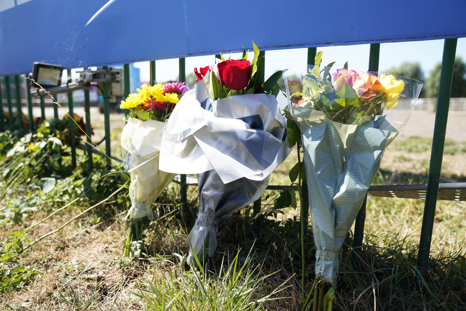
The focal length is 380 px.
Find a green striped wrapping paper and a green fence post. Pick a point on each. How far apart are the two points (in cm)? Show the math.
Green striped wrapping paper: at (337, 177), depth ≈ 78.4 cm
Green fence post: at (436, 154), depth ≈ 91.6 cm
Offset across the image ≈ 28.0 cm
Depth offset = 91.6 - 78.4 = 13.2 cm
Distance = sqrt(offset across the image^2 + depth offset^2) = sqrt(28.0^2 + 13.2^2) = 31.0 cm
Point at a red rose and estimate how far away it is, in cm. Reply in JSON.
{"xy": [235, 73], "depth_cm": 88.2}
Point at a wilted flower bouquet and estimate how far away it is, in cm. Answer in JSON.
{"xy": [225, 141], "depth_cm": 87.0}
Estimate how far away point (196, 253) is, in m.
1.023
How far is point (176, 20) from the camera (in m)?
1.286
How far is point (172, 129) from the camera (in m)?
0.948
